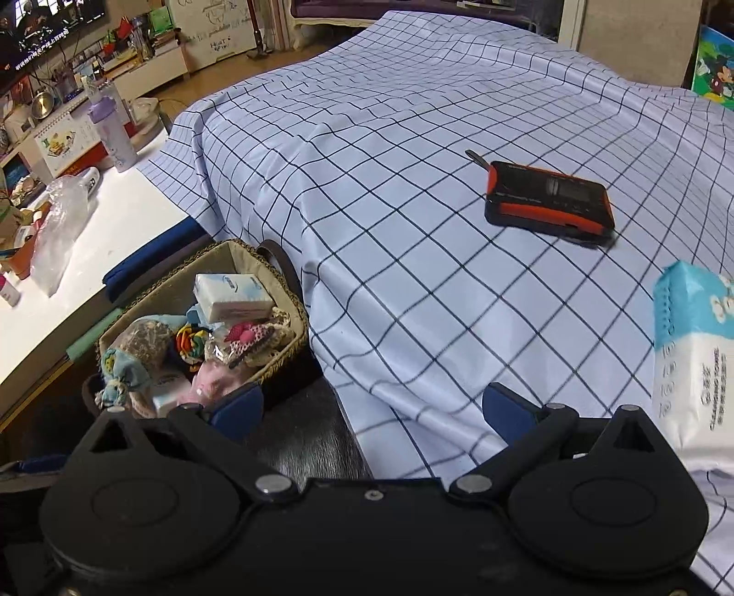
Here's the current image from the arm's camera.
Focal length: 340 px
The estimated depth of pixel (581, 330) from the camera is 22.3 cm.
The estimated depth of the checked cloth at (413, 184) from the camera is 31.5 cm.
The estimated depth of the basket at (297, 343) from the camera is 30.8 cm.
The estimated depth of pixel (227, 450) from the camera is 6.5 cm.
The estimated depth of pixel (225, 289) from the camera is 32.3 cm.
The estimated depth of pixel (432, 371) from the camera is 24.2 cm.
